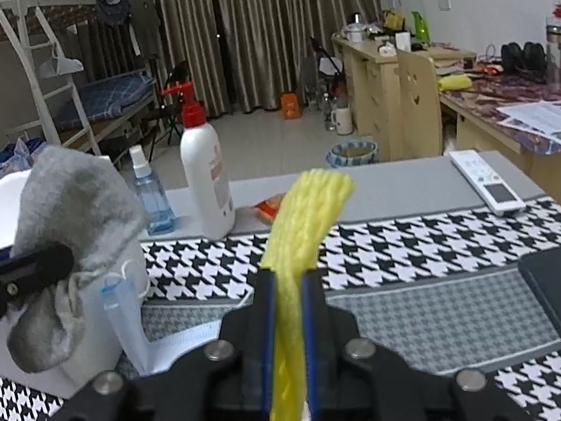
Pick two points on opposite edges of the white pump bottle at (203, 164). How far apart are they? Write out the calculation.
True span ~ 20.1 cm
Edge pixels: (182, 82), (222, 237)
Apparent span = sqrt((222 - 182)**2 + (237 - 82)**2) = 160 px
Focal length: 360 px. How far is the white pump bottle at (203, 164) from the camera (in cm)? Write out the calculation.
Distance = focal length * true span / apparent span = 360 * 20.1 / 160 = 45.2 cm
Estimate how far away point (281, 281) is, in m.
0.123
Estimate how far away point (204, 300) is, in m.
0.368
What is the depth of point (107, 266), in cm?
15.9
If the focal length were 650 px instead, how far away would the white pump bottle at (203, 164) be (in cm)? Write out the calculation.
Distance = focal length * true span / apparent span = 650 * 20.1 / 160 = 81.7 cm
